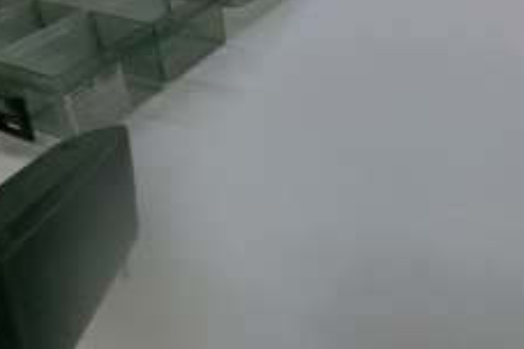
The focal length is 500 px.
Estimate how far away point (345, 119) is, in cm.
26.1
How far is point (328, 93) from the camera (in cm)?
28.1
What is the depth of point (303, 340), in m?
0.162
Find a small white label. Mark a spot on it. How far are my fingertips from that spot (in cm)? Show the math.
Where the fingertips would meet: at (366, 139), depth: about 11.2 cm
Small white label: at (98, 102), depth: about 24.4 cm
Forward = object depth - fingertip depth = 24.4 - 11.2 = 13.2 cm
Right of the fingertips: about -12.0 cm
Down from the fingertips: about -1.0 cm
Distance = sqrt(forward^2 + right^2 + down^2) = sqrt(13.2^2 + (-12.0)^2 + (-1.0)^2) = 17.9 cm
